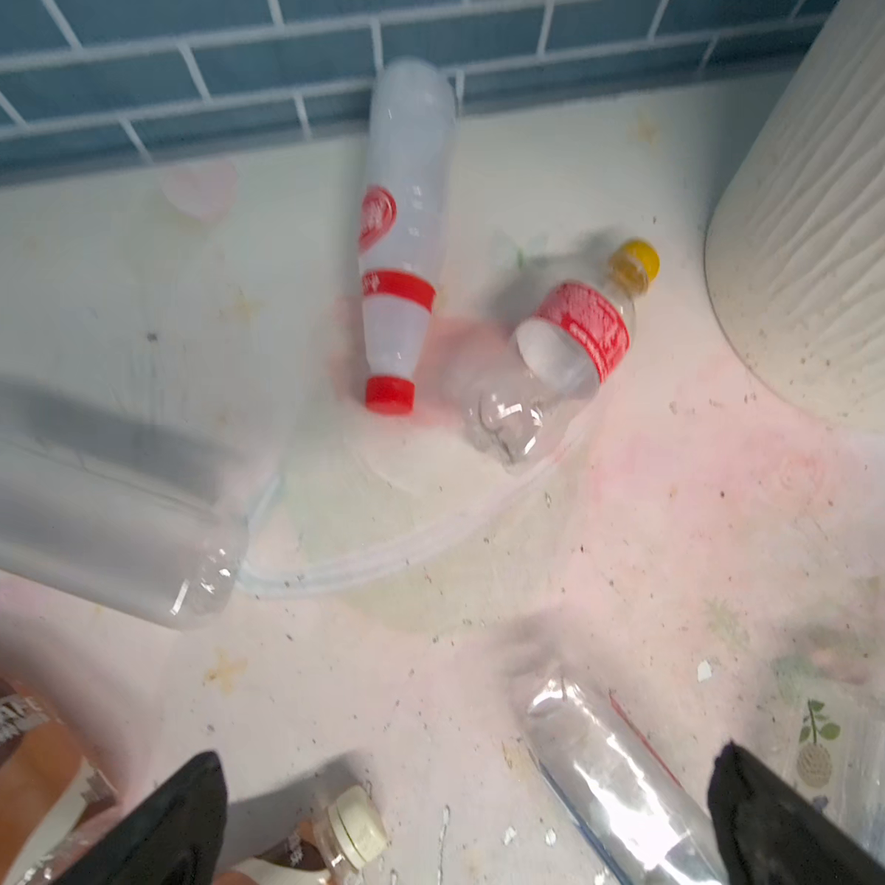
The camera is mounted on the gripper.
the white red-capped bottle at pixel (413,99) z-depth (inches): 13
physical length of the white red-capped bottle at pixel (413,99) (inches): 9
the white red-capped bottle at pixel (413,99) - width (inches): 2
